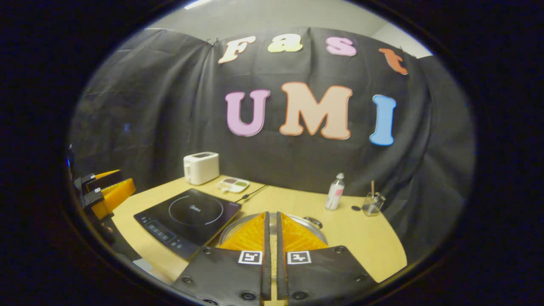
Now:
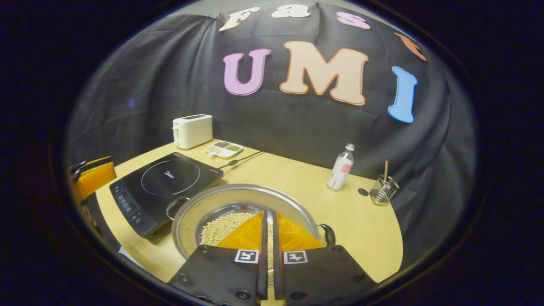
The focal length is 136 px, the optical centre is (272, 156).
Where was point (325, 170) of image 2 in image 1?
[322, 195]
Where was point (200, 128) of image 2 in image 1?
[209, 166]
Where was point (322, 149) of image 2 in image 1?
[318, 178]
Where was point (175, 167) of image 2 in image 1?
[198, 202]
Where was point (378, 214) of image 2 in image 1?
[371, 224]
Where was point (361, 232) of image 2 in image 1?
[359, 238]
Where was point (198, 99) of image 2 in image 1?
[202, 136]
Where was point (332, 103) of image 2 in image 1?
[323, 140]
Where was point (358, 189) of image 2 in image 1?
[352, 207]
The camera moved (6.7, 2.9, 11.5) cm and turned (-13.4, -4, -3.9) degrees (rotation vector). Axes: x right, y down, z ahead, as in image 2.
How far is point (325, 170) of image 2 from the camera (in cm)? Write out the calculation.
Match in image 1: (322, 195)
Lens distortion: too large to triangulate
Estimated depth: about 62.1 cm
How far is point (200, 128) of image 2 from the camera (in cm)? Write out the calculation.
Match in image 1: (209, 166)
Lens distortion: too large to triangulate
Estimated depth: about 64.2 cm
